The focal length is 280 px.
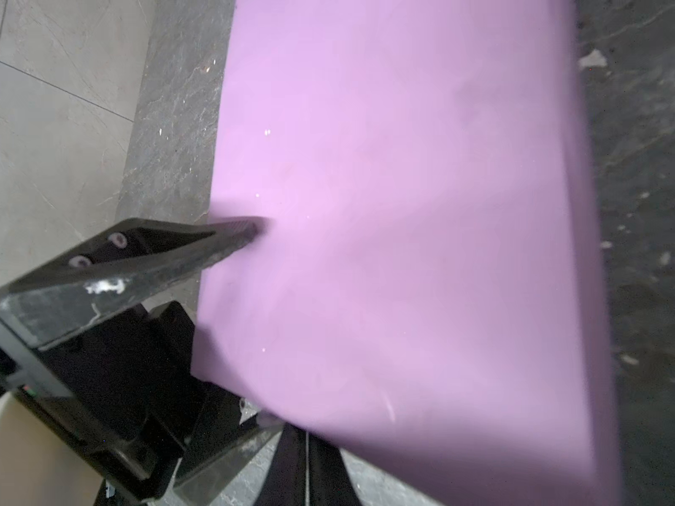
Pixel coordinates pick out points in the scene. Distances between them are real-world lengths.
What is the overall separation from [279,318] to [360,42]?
0.085m

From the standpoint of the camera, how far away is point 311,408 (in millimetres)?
79

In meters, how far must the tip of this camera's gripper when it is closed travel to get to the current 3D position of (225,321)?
0.044

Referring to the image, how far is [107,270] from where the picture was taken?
86mm

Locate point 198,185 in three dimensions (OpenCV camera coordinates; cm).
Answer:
(-15.3, -6.9, 29.6)

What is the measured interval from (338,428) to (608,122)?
5.47 inches

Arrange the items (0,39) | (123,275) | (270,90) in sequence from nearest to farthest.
(123,275) < (270,90) < (0,39)

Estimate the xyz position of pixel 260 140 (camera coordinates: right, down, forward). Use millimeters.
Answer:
(-32, -42, 112)

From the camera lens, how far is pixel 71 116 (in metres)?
0.462

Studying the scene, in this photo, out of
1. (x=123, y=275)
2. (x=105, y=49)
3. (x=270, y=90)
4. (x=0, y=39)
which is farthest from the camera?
(x=105, y=49)

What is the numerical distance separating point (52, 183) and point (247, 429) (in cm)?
60.3

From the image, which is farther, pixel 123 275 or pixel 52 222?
pixel 52 222

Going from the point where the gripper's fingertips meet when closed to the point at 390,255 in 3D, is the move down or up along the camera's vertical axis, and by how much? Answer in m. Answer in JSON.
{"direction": "up", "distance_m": 0.050}

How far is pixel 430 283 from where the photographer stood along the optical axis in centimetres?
6.5

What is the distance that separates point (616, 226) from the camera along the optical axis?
11.1cm

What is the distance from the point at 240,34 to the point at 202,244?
0.326 feet

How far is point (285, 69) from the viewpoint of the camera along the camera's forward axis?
108mm

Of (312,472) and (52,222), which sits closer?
(312,472)

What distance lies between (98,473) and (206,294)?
0.081 m

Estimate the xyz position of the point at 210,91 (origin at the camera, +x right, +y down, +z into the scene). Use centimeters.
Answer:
(-14.4, -17.1, 30.7)

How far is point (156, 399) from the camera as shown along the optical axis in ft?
0.404

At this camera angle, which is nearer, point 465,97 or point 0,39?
point 465,97

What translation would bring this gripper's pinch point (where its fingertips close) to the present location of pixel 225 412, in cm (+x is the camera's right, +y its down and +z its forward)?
(-4.7, 2.7, 4.8)

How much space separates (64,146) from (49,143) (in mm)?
19

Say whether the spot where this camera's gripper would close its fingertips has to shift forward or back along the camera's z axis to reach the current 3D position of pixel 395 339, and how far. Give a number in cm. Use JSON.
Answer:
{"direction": "back", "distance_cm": 2.4}

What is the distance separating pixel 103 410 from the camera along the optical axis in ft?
0.322

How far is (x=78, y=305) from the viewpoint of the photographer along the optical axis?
0.083m
